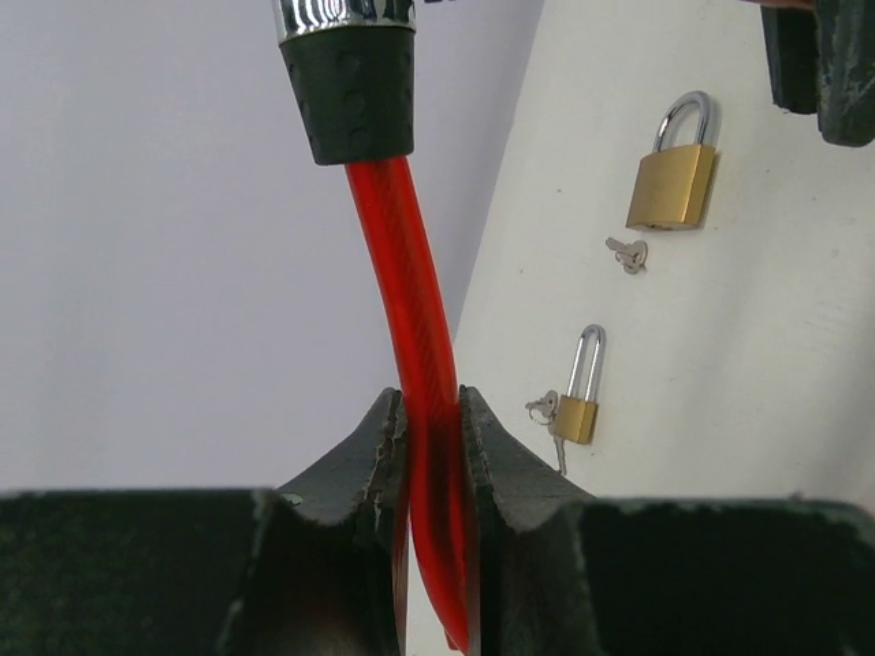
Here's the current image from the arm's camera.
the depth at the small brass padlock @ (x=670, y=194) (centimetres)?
27.1 cm
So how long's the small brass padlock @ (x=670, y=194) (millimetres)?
74 mm
